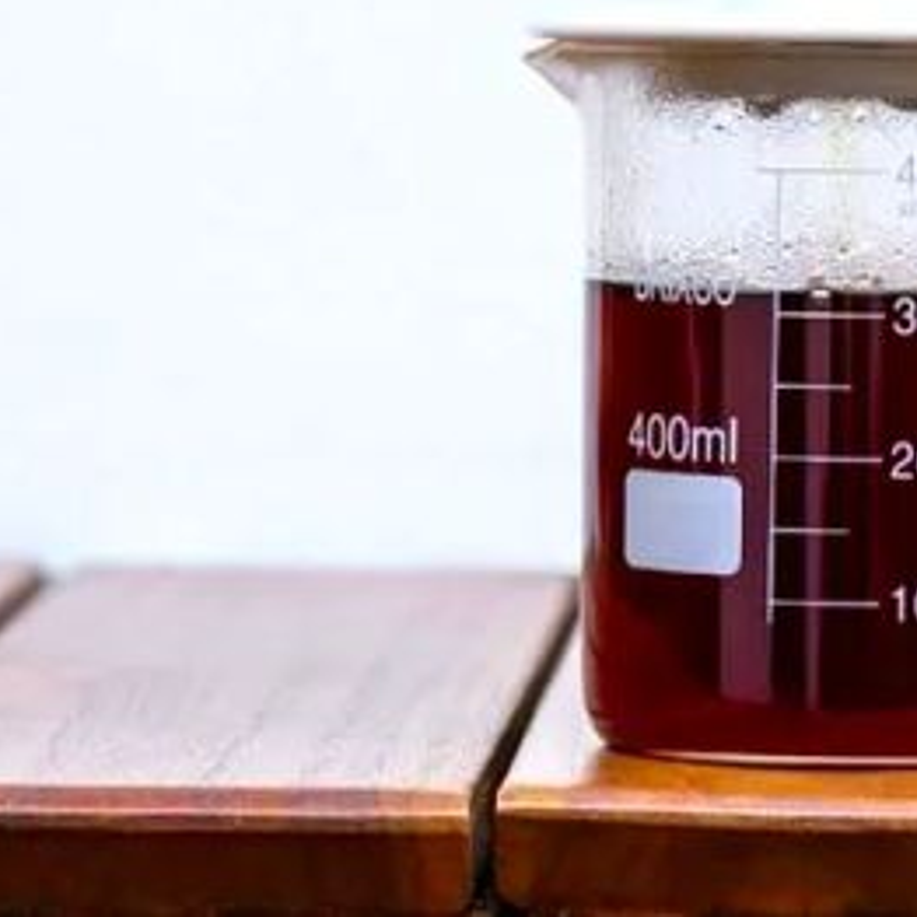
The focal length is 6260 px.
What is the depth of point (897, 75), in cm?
97.3
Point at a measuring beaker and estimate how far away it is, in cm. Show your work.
Pixel: (838, 400)
Opposite edges: (824, 50), (845, 757)
Apparent size = sqrt((845 - 824)^2 + (757 - 50)^2) = 707 px
True size ≈ 11.0 cm
Distance = focal length * true size / apparent size = 6260 * 11.0 / 707 = 97.4 cm
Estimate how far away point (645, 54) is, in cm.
97.8
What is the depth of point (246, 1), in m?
1.20
